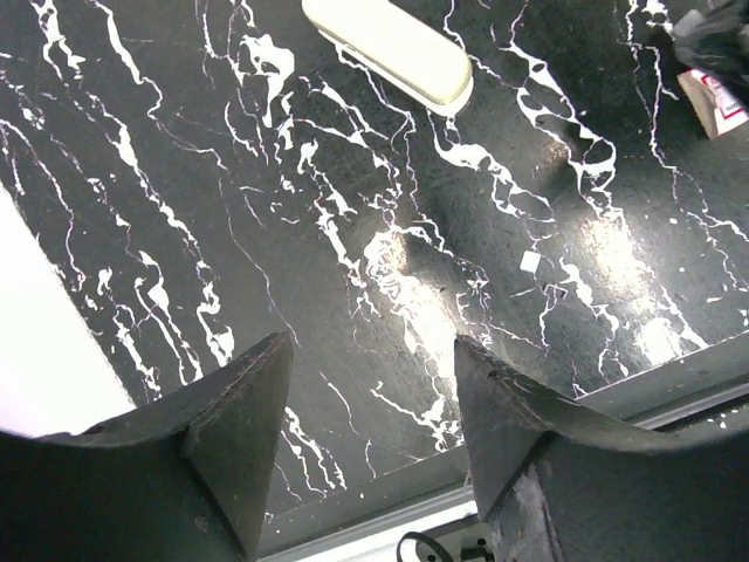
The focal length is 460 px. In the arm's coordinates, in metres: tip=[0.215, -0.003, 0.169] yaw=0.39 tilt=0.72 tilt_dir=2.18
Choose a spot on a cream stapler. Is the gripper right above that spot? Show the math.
Cream stapler: pixel (392, 49)
Going straight down, the gripper lands at: (418, 275)
Offset right in the picture ≈ -0.011 m
Offset up in the picture ≈ 0.127 m
Picture right, in the arm's axes = (cos(yaw), sin(yaw)) = (cos(0.39), sin(0.39)) = (0.925, 0.380)
Picture up, in the arm's axes = (-sin(yaw), cos(yaw)) = (-0.380, 0.925)
Move = offset right × picture right + offset up × picture up = -0.011 × (0.925, 0.380) + 0.127 × (-0.380, 0.925) = (-0.058, 0.113) m
Goal = tip + move = (0.215, -0.003) + (-0.058, 0.113) = (0.157, 0.110) m
Length of the move = √((-0.058)² + 0.113²) = 0.127 m
Lined up (within 0.02 m)? 0.127 ≥ 0.02, so no
